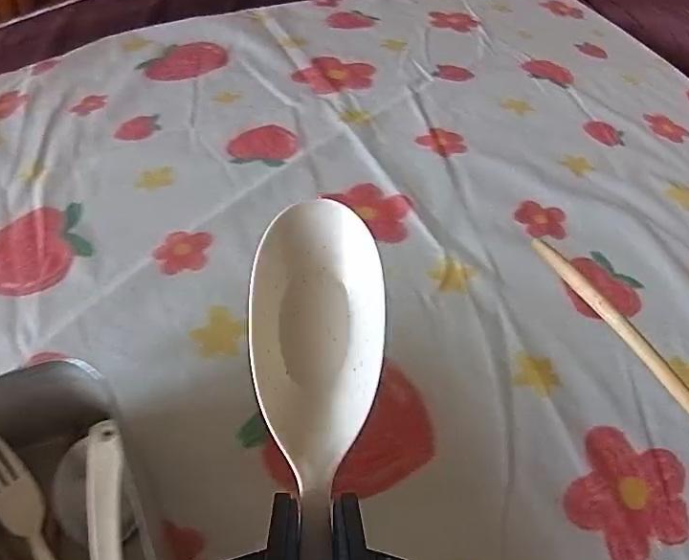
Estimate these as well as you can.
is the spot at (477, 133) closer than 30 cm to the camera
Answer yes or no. No.
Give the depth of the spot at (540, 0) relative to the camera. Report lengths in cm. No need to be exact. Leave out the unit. 64
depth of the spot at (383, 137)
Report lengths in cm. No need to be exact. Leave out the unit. 41
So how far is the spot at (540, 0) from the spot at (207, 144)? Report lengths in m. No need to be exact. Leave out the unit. 0.48
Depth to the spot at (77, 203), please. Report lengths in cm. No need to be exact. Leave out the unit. 36
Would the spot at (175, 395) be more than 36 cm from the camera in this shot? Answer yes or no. No.
